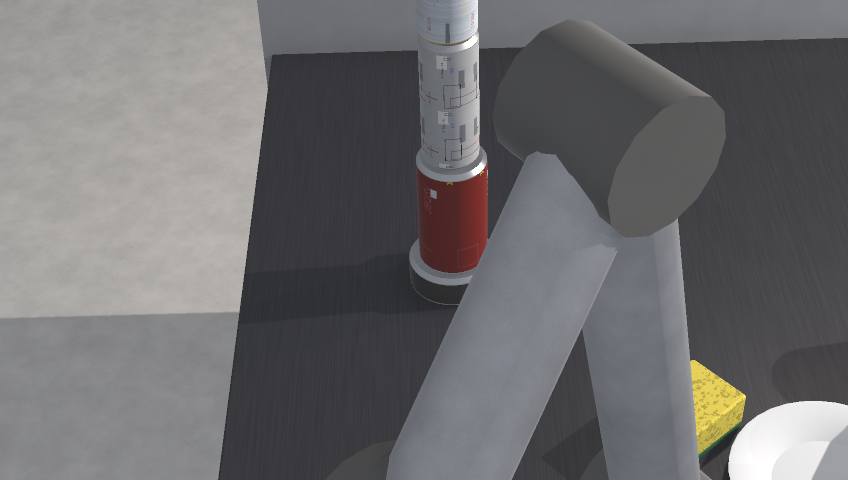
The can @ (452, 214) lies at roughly 1.32 meters from the camera.
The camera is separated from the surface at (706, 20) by 1.70 meters.
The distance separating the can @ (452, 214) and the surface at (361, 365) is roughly 0.17 meters.
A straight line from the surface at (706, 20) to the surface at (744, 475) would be 0.68 meters long.
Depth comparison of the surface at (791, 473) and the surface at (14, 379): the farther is the surface at (14, 379).
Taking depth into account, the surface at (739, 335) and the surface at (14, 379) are 1.40 meters apart.
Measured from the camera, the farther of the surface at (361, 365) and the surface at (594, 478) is the surface at (361, 365).
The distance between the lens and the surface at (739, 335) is 1.35 meters.
